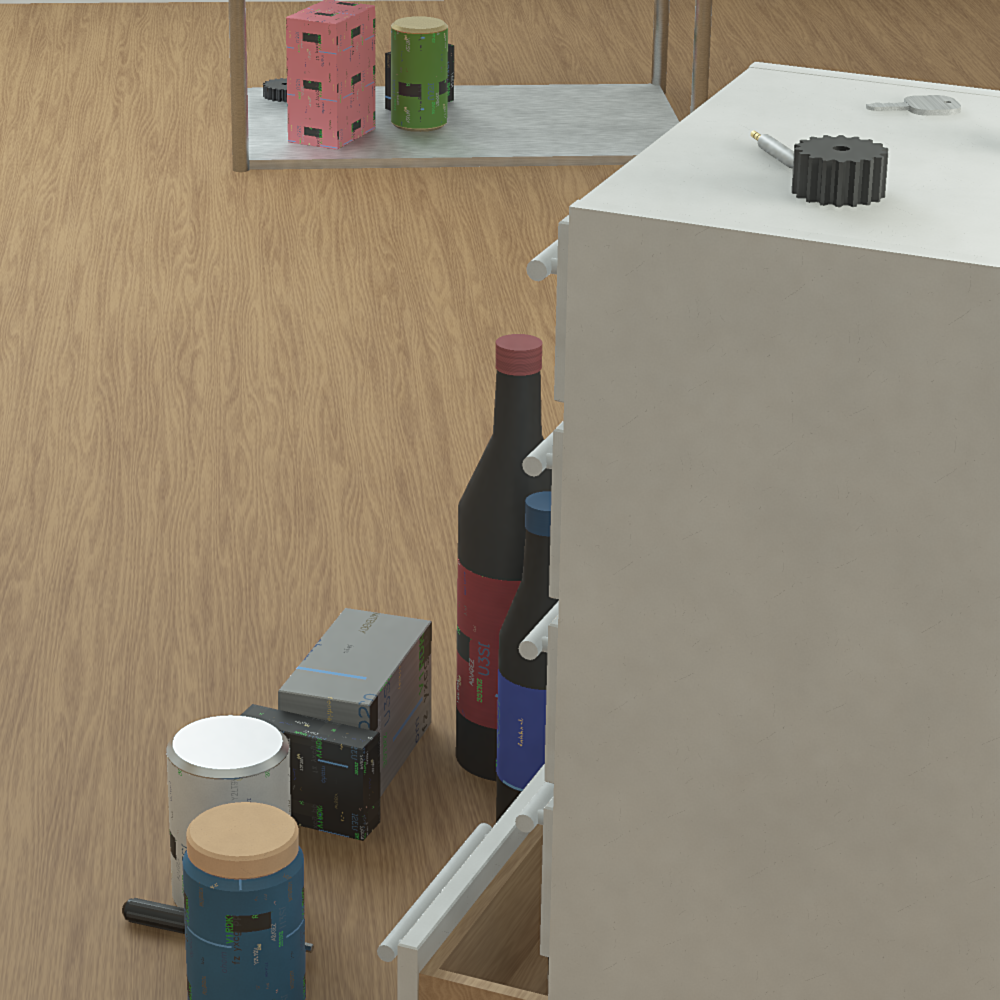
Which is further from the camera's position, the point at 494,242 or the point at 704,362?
the point at 494,242

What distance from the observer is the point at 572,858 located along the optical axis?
4.534ft

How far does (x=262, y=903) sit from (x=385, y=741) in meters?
0.291

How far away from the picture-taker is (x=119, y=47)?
3556 mm

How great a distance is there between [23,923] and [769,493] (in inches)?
25.05

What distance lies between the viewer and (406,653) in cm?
182.6

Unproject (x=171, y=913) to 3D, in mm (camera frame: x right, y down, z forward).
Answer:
(-199, 250, 1654)

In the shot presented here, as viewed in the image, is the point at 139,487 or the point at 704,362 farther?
the point at 139,487

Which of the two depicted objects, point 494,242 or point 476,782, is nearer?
point 476,782

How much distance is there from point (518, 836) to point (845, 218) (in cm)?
50.0

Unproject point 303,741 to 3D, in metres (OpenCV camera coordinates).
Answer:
(-0.126, 0.155, 1.748)

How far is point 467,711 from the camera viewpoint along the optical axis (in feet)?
5.992

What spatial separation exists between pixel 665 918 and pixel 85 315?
1410 mm

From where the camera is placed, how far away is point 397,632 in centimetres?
185.4

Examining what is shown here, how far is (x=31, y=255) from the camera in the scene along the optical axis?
2.799 m

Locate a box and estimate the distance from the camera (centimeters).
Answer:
(329,772), 174.9 centimeters

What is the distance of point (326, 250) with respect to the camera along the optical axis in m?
2.827

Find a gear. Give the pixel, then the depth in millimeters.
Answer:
(839, 170), 1245 millimeters

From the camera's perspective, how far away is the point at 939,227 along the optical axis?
1228 millimetres
